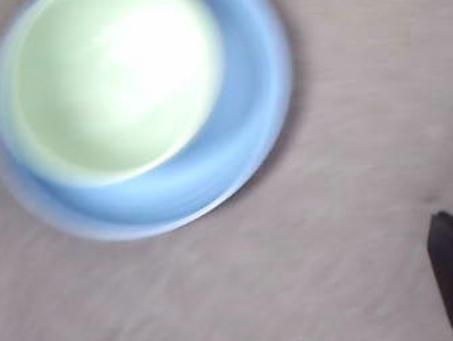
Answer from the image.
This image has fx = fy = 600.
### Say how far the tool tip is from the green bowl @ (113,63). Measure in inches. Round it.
12 inches away.

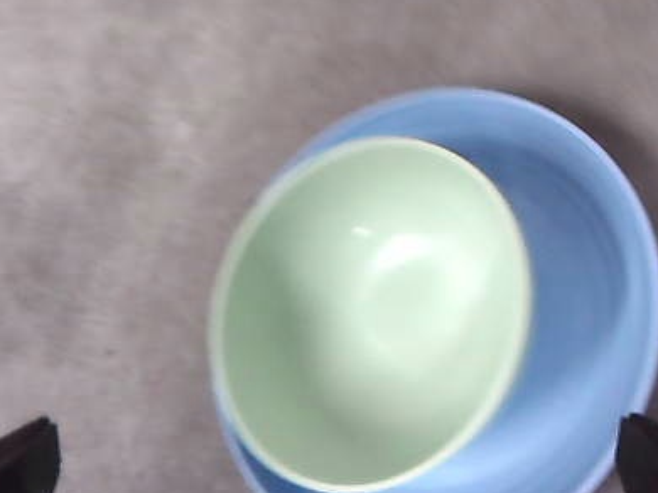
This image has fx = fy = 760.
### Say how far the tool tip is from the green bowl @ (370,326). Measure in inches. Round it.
9 inches away.

